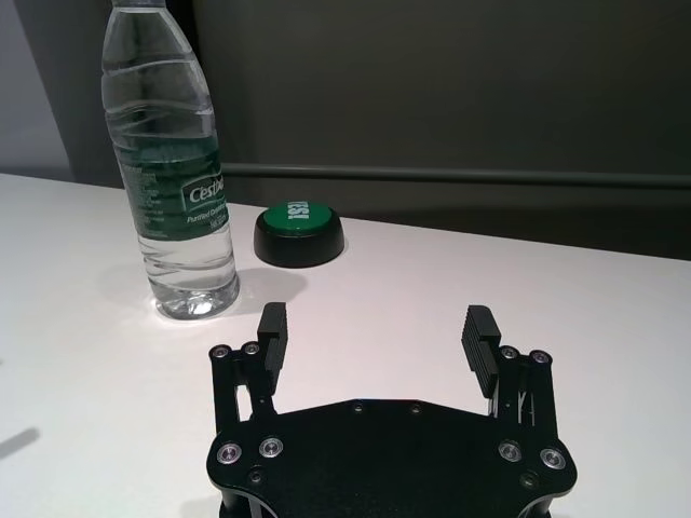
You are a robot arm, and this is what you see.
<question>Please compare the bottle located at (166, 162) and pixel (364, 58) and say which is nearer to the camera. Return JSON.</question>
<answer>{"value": "bottle located at (166, 162)"}</answer>
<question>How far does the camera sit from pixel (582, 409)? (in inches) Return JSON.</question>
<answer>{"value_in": 9.3}</answer>
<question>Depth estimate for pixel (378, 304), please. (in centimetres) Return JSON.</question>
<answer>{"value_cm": 32.3}</answer>
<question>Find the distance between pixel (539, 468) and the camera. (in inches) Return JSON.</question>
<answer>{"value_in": 3.8}</answer>
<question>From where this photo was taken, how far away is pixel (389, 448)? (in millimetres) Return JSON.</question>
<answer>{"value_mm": 99}</answer>
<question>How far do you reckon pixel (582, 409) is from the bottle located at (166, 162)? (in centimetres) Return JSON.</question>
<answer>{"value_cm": 27.7}</answer>
